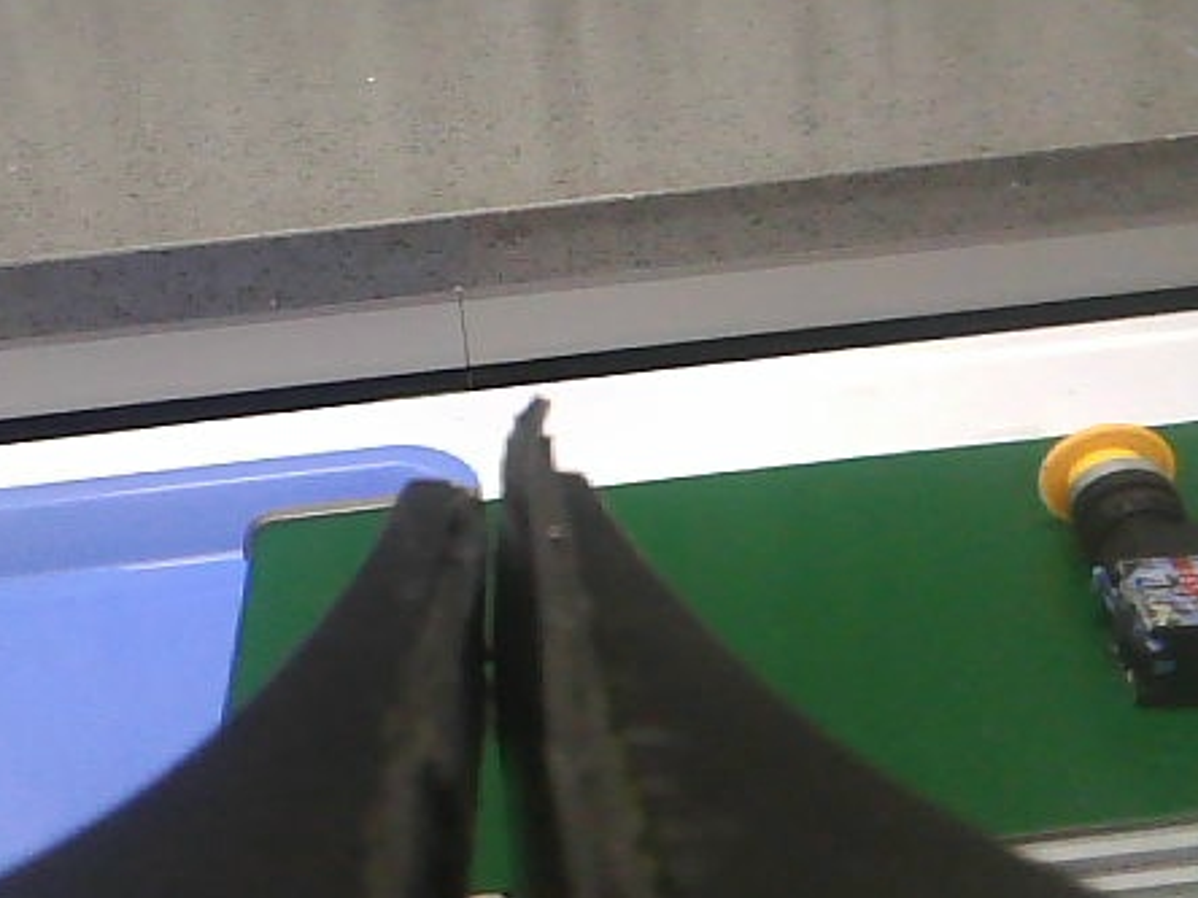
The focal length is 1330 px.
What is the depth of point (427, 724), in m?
0.07
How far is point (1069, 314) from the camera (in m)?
0.65
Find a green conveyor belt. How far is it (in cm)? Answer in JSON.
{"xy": [907, 597], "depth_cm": 39.4}
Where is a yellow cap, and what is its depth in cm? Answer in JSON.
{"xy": [1099, 443], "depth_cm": 42.0}
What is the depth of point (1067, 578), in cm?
39.6
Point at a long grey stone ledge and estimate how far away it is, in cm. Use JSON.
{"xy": [1069, 33], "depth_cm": 73.2}
